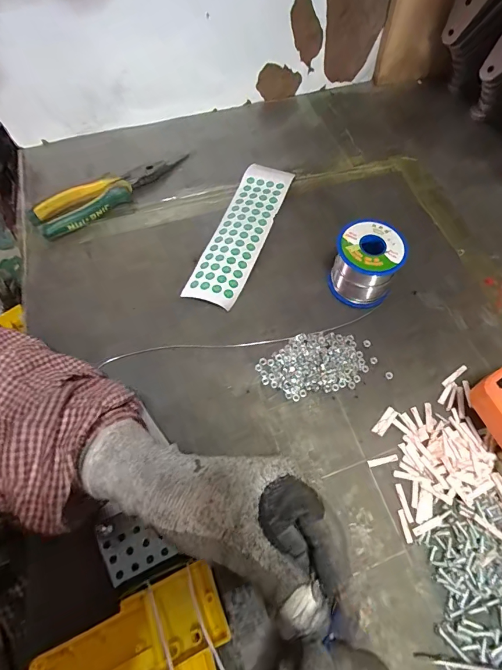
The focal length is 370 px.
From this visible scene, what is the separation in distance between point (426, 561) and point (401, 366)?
155 millimetres

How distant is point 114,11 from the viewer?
442mm

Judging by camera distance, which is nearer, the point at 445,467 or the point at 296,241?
the point at 445,467

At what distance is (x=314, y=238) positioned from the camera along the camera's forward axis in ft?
1.388

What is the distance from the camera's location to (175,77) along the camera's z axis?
1.786 ft

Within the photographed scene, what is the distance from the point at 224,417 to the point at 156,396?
6.4cm

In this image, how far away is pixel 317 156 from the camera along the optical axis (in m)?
0.503

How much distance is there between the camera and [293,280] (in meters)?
0.397

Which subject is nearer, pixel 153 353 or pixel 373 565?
pixel 373 565

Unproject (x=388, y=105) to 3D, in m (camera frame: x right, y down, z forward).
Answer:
(0.217, -0.363, 0.542)

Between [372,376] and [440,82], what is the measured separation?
1.700 feet

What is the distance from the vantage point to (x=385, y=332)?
366 millimetres

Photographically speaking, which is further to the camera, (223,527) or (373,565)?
(373,565)

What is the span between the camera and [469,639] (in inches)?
10.36

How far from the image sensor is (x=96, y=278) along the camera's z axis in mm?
401

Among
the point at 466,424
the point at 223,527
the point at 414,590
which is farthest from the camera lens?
the point at 466,424

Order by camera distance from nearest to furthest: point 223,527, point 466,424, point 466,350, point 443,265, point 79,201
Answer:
point 223,527 < point 466,424 < point 466,350 < point 443,265 < point 79,201

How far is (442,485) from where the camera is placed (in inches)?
11.76

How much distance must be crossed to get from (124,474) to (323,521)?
0.119 metres

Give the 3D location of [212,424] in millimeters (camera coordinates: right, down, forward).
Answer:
(-33, 77, 341)

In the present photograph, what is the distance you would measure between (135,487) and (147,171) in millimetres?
380

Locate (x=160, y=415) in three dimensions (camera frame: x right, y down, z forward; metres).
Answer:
(-0.079, 0.069, 0.345)

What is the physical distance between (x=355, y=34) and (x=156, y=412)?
22.60 inches
